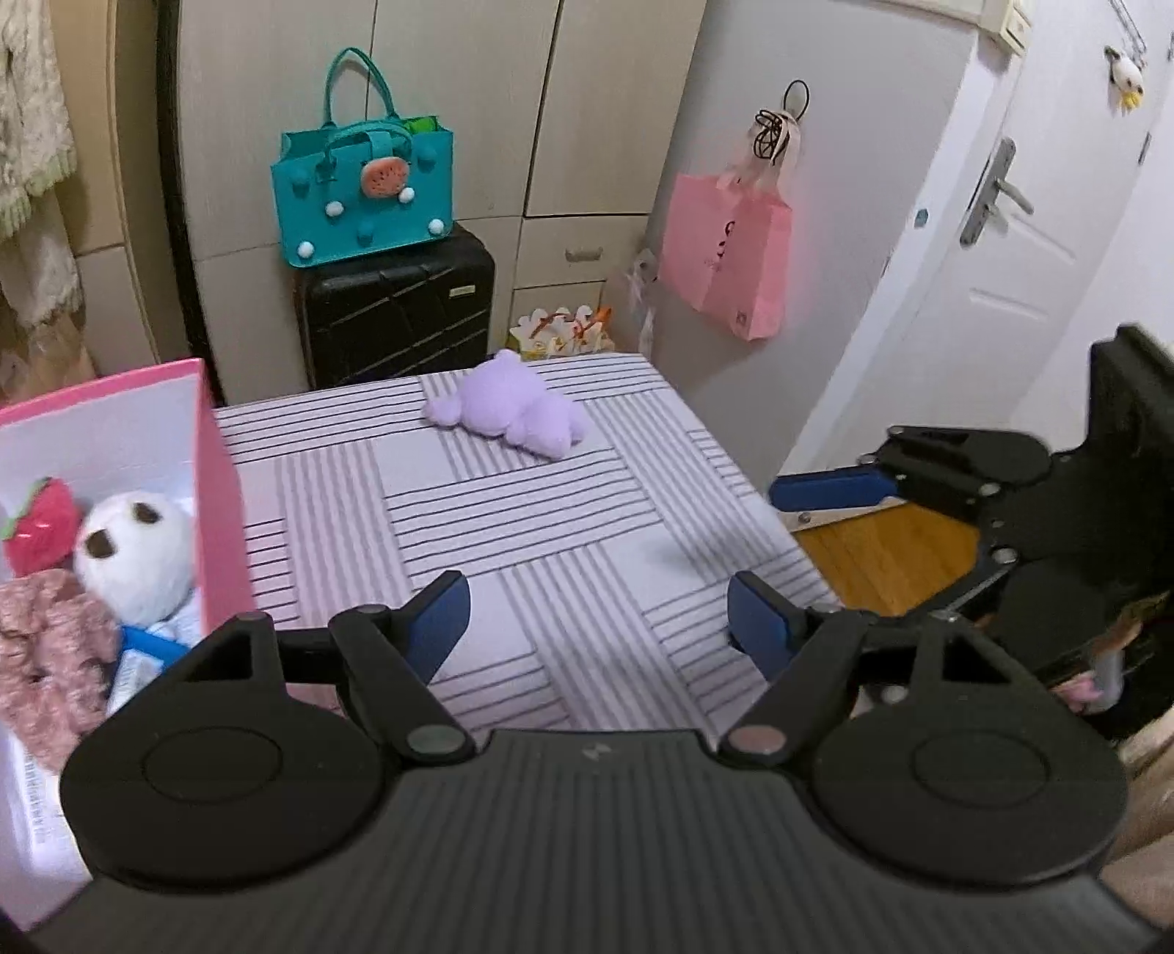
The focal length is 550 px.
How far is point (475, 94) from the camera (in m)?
0.853
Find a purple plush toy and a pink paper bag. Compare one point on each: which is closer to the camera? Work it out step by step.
Purple plush toy: at (499, 398), depth ≈ 39.6 cm
Pink paper bag: at (727, 236), depth ≈ 97.0 cm
Compare the depths: 39.6 < 97.0
Closer to the camera: purple plush toy
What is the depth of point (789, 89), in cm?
81.9
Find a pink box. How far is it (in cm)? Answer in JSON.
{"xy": [144, 428], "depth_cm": 24.8}
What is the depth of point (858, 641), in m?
0.086
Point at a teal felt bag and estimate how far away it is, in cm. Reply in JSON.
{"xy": [365, 187], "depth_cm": 70.6}
